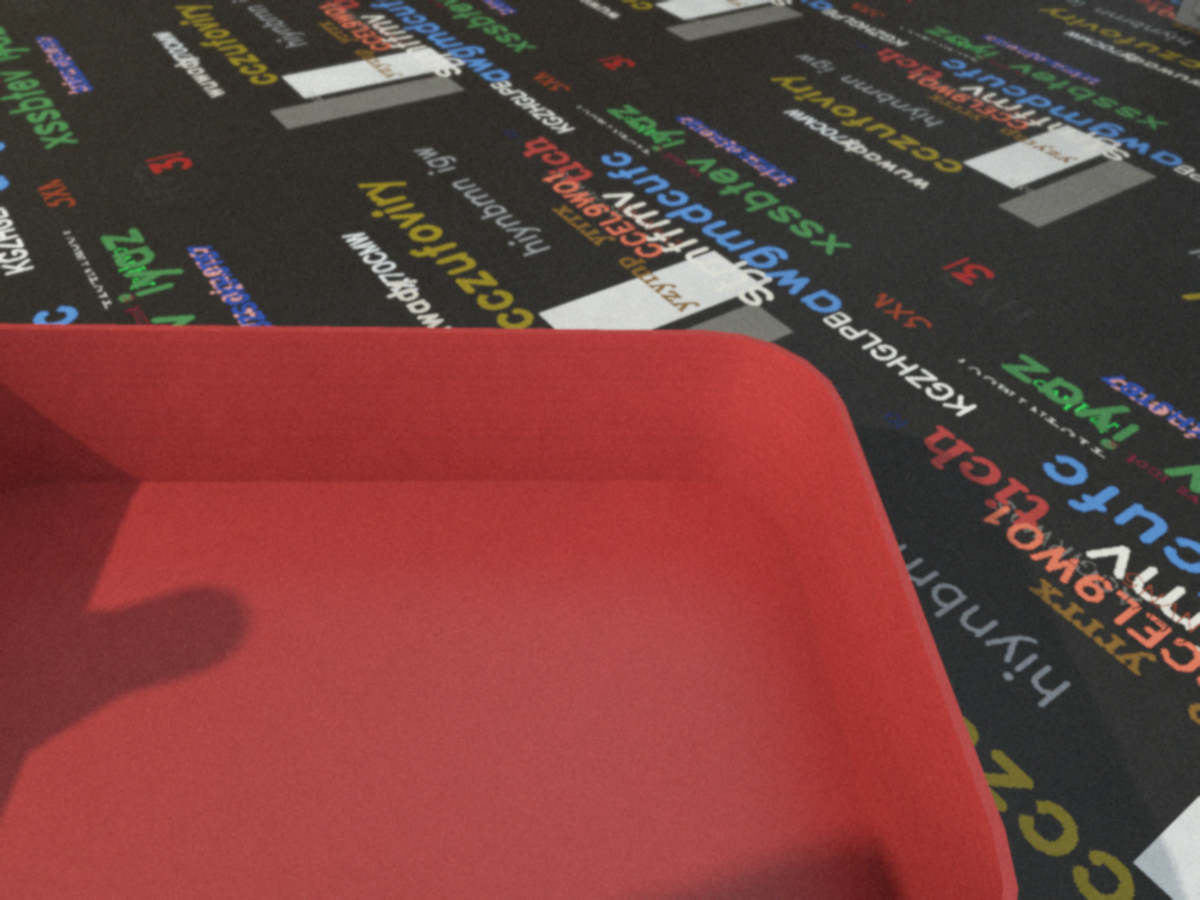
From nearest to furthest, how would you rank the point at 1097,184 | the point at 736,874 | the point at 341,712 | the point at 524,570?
the point at 736,874 < the point at 341,712 < the point at 524,570 < the point at 1097,184

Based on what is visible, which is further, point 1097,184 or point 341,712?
point 1097,184

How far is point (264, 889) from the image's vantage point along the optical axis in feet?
0.78

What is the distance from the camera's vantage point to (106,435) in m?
0.32

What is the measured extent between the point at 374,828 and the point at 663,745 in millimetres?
82

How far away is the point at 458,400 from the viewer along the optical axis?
319mm

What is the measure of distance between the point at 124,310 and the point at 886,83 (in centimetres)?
50.0

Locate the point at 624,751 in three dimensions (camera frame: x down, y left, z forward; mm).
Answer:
(86, -7, 271)

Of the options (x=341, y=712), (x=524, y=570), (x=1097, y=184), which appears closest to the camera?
(x=341, y=712)

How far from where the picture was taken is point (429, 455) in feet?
1.10

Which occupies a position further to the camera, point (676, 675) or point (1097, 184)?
point (1097, 184)

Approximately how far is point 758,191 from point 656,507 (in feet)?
0.83

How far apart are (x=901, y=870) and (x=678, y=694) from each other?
0.255 ft

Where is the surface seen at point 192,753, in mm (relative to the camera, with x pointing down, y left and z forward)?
(84, 113, 263)

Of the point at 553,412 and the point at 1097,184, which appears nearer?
the point at 553,412

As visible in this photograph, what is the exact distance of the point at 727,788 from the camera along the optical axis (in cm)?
26.5

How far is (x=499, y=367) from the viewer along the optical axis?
0.31 metres

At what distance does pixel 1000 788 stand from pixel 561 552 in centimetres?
15.1

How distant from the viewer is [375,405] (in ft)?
1.05

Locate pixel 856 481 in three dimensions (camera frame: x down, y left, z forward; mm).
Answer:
(9, -72, 268)

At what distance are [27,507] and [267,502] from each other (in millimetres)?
80

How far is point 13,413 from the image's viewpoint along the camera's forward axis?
1.020 feet

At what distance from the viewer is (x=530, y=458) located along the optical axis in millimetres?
340
